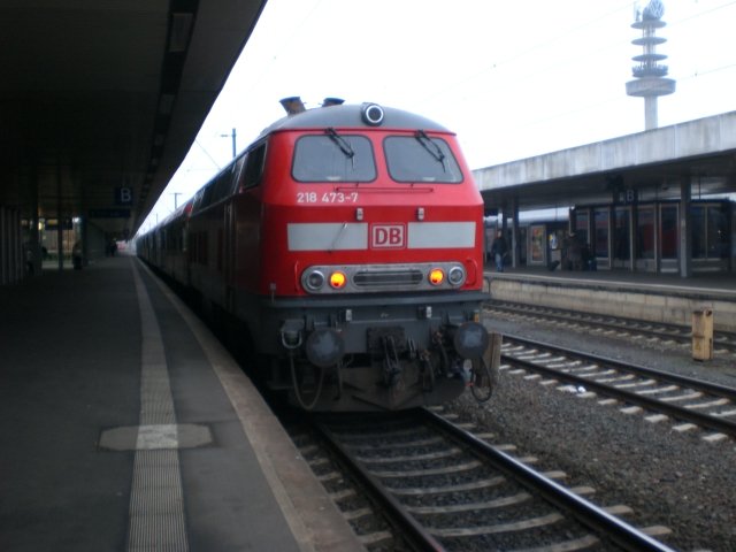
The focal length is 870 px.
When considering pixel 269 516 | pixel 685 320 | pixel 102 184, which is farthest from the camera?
pixel 102 184

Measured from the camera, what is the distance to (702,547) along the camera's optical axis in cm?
547

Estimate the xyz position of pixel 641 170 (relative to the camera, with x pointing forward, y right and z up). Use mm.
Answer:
(24625, 7732, 2979)

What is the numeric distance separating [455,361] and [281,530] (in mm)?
3823

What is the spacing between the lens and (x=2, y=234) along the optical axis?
98.6 ft

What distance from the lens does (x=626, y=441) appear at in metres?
8.21

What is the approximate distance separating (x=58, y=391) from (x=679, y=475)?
5.98 metres

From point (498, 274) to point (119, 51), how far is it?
802 inches

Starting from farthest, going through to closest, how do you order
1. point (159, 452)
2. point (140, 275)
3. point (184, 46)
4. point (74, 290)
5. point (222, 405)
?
point (140, 275) → point (74, 290) → point (184, 46) → point (222, 405) → point (159, 452)

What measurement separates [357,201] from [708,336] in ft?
24.7

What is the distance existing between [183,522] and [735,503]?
3999 millimetres

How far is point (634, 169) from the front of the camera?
23938 mm

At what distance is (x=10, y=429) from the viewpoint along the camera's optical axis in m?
7.17

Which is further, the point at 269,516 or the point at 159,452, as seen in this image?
the point at 159,452

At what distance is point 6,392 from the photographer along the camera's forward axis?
874 centimetres

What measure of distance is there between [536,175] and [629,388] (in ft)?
56.5

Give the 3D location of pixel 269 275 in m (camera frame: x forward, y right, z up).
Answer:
(8.09, -0.91, 0.01)

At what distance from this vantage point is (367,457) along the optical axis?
25.3 feet

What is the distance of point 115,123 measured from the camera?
669 inches

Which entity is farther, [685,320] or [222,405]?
[685,320]

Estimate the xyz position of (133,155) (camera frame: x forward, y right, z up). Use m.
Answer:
(22.44, -6.04, 3.10)

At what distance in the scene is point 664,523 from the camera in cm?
588

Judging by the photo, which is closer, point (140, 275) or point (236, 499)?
point (236, 499)
